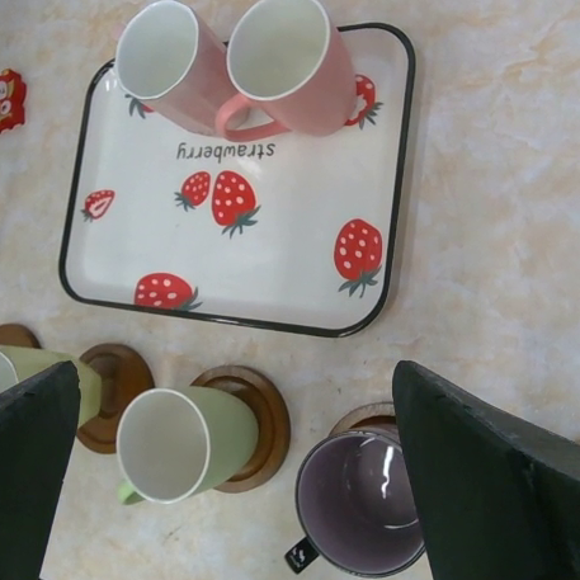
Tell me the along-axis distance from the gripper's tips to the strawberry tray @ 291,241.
roughly 10.6 in
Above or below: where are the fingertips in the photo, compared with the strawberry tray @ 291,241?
below
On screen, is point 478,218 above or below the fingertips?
above
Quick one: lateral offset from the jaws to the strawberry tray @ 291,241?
right 1.6 in
